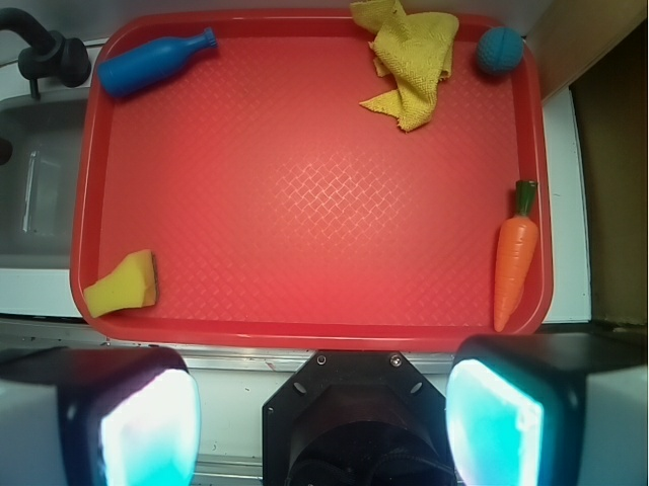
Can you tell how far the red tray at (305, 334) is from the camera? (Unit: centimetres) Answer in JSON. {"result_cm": 27.1}
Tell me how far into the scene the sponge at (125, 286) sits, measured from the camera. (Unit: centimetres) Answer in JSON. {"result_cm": 27.0}
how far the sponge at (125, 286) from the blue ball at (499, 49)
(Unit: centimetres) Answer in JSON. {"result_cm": 37.1}
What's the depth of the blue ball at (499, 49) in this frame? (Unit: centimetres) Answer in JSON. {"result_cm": 26.7}
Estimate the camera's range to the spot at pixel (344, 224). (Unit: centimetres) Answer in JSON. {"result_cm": 29.0}
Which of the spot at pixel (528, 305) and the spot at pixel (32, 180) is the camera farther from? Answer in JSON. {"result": "spot at pixel (32, 180)"}
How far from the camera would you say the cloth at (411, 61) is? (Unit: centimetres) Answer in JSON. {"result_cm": 27.2}
